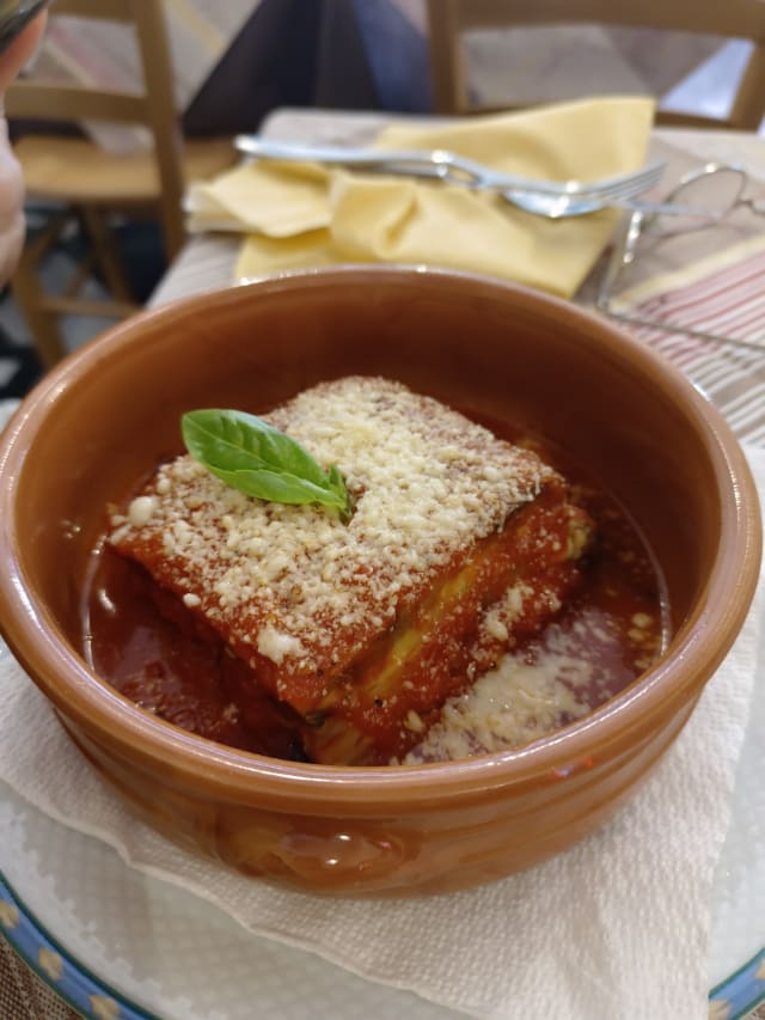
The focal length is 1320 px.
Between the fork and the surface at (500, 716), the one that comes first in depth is the surface at (500, 716).
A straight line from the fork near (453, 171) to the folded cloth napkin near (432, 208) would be 4 cm long.
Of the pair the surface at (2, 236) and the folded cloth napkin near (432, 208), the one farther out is the folded cloth napkin near (432, 208).
